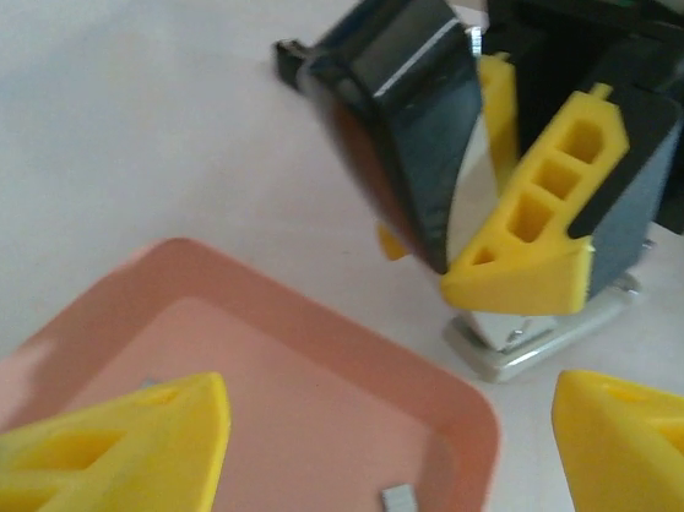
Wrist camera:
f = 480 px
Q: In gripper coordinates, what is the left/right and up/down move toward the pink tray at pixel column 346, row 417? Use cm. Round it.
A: Go 2 centimeters to the left and 11 centimeters down.
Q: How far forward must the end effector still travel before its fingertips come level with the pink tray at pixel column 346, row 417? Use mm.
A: Estimated 91 millimeters.
